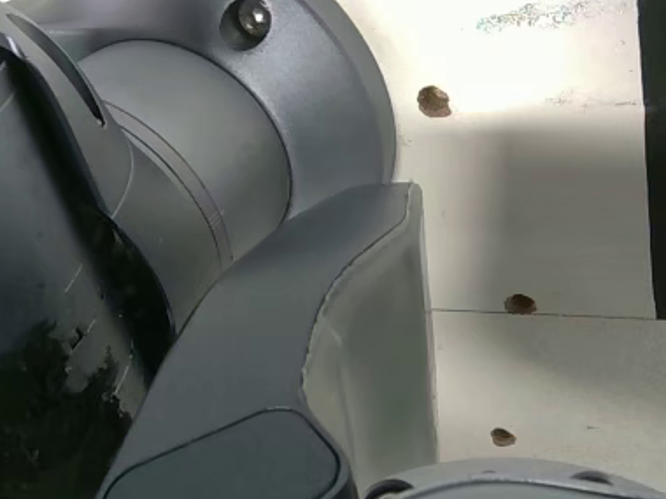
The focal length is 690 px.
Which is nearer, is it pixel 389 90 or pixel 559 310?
pixel 389 90

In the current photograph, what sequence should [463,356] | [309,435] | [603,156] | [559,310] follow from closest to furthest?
[309,435], [603,156], [559,310], [463,356]

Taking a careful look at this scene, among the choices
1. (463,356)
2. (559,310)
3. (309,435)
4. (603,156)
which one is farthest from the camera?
(463,356)

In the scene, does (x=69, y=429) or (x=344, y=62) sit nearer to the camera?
(x=69, y=429)

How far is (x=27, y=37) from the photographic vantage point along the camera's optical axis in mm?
120

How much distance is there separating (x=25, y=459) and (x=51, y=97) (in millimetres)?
59

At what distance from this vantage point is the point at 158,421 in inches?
3.10

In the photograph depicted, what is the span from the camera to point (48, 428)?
0.12m

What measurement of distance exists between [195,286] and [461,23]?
0.09 m

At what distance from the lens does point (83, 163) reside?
12.3 cm

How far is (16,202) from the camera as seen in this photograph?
11.2 centimetres

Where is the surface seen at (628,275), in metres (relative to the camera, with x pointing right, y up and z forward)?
(0.083, -0.007, 0.185)

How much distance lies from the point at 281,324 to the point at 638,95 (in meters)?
0.11

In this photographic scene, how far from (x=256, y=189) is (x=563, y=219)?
0.272 feet

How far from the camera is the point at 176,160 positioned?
14.7cm

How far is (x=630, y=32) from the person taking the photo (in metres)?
0.15

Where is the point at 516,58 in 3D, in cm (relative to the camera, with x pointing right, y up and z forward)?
(4.4, 4.6, 16.1)

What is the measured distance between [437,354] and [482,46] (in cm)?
11.2

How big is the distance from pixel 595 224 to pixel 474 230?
0.04m

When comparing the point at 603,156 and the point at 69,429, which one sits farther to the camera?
the point at 603,156

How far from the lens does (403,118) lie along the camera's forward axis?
184 millimetres

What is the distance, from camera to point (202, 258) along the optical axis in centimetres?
15.0

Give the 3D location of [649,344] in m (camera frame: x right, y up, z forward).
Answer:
(0.095, -0.029, 0.196)
